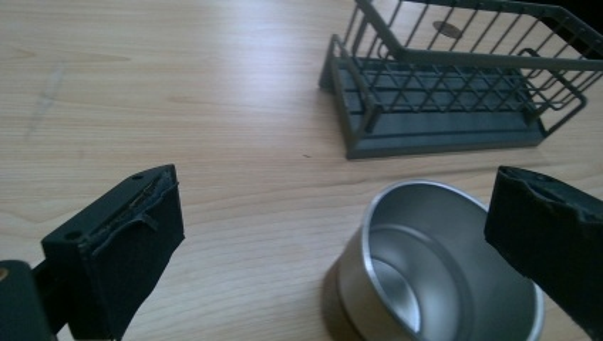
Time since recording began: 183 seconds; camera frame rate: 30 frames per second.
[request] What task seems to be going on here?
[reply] Reaching for a metal cup
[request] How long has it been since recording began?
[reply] 183 seconds
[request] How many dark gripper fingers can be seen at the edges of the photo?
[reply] There are two dark gripper fingers.
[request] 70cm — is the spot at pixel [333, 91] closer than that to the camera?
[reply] yes
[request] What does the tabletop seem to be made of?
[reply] Wood or wood-look laminate
